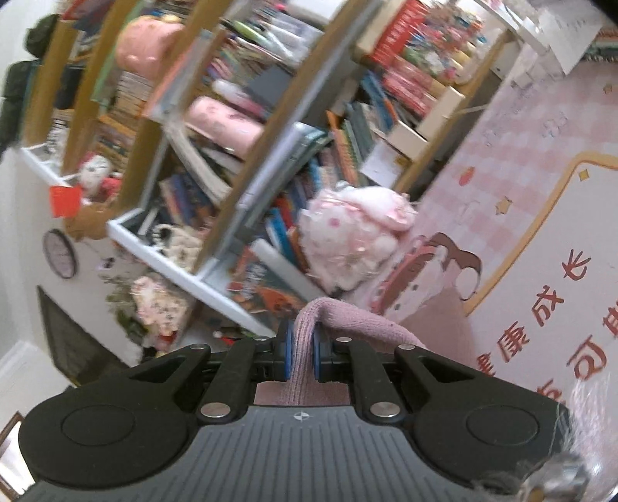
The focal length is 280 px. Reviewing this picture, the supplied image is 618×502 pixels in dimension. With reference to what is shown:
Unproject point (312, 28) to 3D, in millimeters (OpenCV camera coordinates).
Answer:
(25, -423, 410)

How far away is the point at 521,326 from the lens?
0.537ft

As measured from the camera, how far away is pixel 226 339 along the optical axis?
801 millimetres

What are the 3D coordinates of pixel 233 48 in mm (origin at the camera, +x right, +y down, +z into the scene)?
(-145, -464, 509)

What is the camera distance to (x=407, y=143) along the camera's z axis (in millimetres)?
509

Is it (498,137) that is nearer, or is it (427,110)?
(498,137)

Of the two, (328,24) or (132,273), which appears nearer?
(328,24)

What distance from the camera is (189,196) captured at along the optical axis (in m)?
0.689

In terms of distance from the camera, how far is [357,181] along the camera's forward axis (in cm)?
59.3

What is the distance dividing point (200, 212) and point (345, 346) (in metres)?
0.670

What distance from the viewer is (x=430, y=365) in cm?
7.6

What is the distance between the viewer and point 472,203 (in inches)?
12.70

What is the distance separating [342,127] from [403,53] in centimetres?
21.9

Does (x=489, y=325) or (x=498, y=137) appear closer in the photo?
(x=489, y=325)

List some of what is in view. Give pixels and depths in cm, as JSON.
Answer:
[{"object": "pink fluffy toy", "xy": [355, 236], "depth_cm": 49.1}, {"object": "crowded bookshelf", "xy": [270, 128], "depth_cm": 52.3}]

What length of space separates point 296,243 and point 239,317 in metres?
0.240

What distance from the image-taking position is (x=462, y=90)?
1.406ft

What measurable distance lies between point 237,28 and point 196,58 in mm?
128
